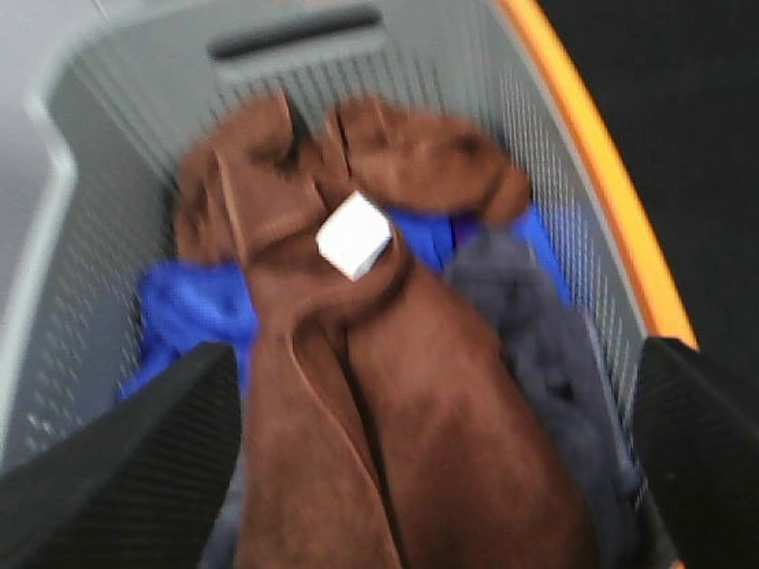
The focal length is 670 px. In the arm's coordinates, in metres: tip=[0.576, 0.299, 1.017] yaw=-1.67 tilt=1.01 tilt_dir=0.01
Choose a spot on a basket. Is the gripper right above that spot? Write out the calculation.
Basket: pixel (576, 118)
Where the gripper would land: (506, 563)
Error right in the image ≈ 0.045 m
Error up in the image ≈ 0.152 m
Image right, in the arm's axes = (cos(yaw), sin(yaw)) = (cos(-1.67), sin(-1.67)) = (-0.099, -0.995)
Image up, in the arm's axes = (-sin(yaw), cos(yaw)) = (0.995, -0.099)
Move = error right · image right + error up · image up = 0.045 · (-0.099, -0.995) + 0.152 · (0.995, -0.099) = (0.147, -0.060) m
Goal = tip + move = (0.576, 0.299) + (0.147, -0.060) = (0.723, 0.239) m
Distance to move = √(0.147² + (-0.060)²) = 0.159 m
Lined up (within 0.02 m)? 0.159 ≥ 0.02, so no
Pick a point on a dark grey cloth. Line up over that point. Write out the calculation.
Dark grey cloth: pixel (525, 308)
Where the gripper would land: (506, 563)
Error right in the image ≈ 0.017 m
Error up in the image ≈ 0.131 m
Image right, in the arm's axes = (cos(yaw), sin(yaw)) = (cos(-1.67), sin(-1.67)) = (-0.099, -0.995)
Image up, in the arm's axes = (-sin(yaw), cos(yaw)) = (0.995, -0.099)
Move = error right · image right + error up · image up = 0.017 · (-0.099, -0.995) + 0.131 · (0.995, -0.099) = (0.129, -0.030) m
Goal = tip + move = (0.576, 0.299) + (0.129, -0.030) = (0.705, 0.269) m
Distance to move = √(0.129² + (-0.030)²) = 0.132 m
Already lined up (within 0.02 m)? 0.132 ≥ 0.02, so no
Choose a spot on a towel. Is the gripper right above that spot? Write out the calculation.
Towel: pixel (369, 364)
Where the gripper would land: (506, 563)
Error right in the image ≈ -0.061 m
Error up in the image ≈ 0.090 m
Image right, in the arm's axes = (cos(yaw), sin(yaw)) = (cos(-1.67), sin(-1.67)) = (-0.099, -0.995)
Image up, in the arm's axes = (-sin(yaw), cos(yaw)) = (0.995, -0.099)
Move = error right · image right + error up · image up = -0.061 · (-0.099, -0.995) + 0.090 · (0.995, -0.099) = (0.096, 0.052) m
Goal = tip + move = (0.576, 0.299) + (0.096, 0.052) = (0.672, 0.351) m
Distance to move = √(0.096² + 0.052²) = 0.109 m
Lined up (within 0.02 m)? 0.109 ≥ 0.02, so no
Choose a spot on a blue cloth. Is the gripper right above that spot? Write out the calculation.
Blue cloth: pixel (183, 304)
Where the gripper would land: (506, 563)
Error right in the image ≈ -0.172 m
Error up in the image ≈ 0.138 m
Image right, in the arm's axes = (cos(yaw), sin(yaw)) = (cos(-1.67), sin(-1.67)) = (-0.099, -0.995)
Image up, in the arm's axes = (-sin(yaw), cos(yaw)) = (0.995, -0.099)
Move = error right · image right + error up · image up = -0.172 · (-0.099, -0.995) + 0.138 · (0.995, -0.099) = (0.154, 0.157) m
Goal = tip + move = (0.576, 0.299) + (0.154, 0.157) = (0.730, 0.456) m
Distance to move = √(0.154² + 0.157²) = 0.220 m
Lined up (within 0.02 m)? 0.220 ≥ 0.02, so no
